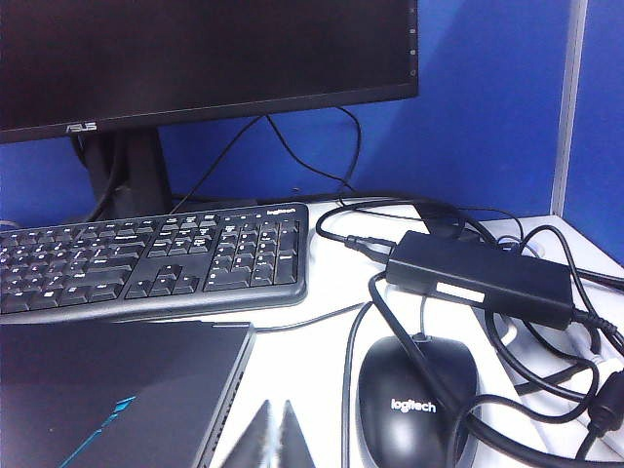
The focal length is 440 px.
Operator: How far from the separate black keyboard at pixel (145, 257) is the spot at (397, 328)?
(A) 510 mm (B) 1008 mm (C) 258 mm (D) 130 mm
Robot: C
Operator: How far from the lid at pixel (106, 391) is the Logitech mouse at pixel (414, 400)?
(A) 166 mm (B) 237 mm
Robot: A
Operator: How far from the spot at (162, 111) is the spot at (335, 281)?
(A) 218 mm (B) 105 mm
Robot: A
